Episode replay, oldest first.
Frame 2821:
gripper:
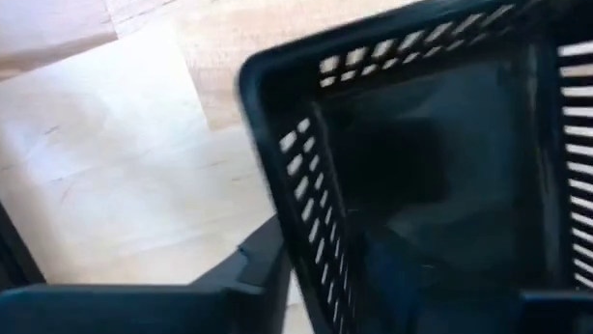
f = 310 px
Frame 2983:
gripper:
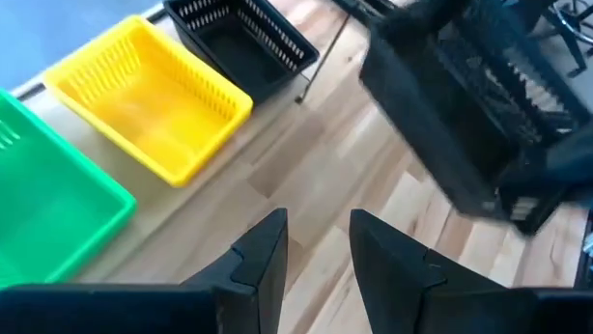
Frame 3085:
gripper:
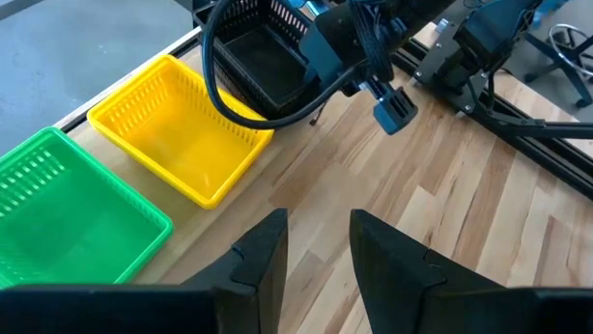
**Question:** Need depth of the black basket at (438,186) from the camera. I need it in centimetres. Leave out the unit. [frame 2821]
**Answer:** 13.0

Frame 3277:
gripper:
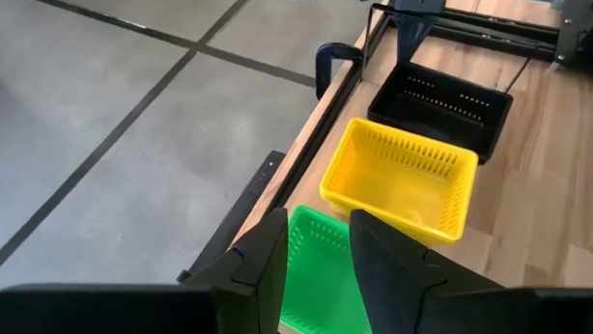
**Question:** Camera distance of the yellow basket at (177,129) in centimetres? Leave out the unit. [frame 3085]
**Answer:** 38.4

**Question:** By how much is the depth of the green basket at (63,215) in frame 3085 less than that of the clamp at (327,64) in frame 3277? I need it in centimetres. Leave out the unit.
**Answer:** 30.1

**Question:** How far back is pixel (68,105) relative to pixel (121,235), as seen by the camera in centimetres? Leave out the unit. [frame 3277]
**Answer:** 48.4

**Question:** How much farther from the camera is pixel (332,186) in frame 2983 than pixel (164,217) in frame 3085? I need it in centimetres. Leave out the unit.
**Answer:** 15.7

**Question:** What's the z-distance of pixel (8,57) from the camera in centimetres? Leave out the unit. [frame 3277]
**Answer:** 219.6

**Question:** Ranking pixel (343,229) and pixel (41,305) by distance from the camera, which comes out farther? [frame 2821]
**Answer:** pixel (343,229)

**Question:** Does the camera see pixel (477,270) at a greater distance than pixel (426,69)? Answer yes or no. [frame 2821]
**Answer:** yes

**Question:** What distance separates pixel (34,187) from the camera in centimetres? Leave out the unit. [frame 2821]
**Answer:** 14.4

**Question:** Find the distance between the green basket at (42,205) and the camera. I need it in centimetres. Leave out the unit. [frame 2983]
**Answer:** 29.6

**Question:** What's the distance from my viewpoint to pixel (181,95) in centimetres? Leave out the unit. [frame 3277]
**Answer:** 183.1

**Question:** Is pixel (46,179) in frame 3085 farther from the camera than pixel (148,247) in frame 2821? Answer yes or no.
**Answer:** yes

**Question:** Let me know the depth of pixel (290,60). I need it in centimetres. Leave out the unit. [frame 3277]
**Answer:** 189.7

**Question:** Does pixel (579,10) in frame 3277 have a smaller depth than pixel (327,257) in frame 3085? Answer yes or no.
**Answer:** no

